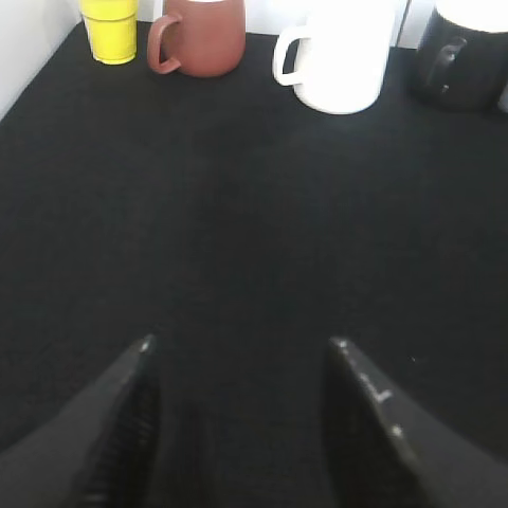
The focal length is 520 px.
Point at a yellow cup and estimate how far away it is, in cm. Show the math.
Pixel: (110, 31)
Endpoints: (87, 32), (137, 32)
Apparent span = 137 − 87 = 50 px
Actual span ≈ 5.2 cm
Depth = focal length × actual span ÷ apparent span = 520 × 5.2 ÷ 50 = 54.1 cm
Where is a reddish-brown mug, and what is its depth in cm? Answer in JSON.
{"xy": [202, 37], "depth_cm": 53.3}
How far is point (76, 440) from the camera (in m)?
0.08
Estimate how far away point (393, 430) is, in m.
0.08
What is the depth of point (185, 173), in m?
0.45
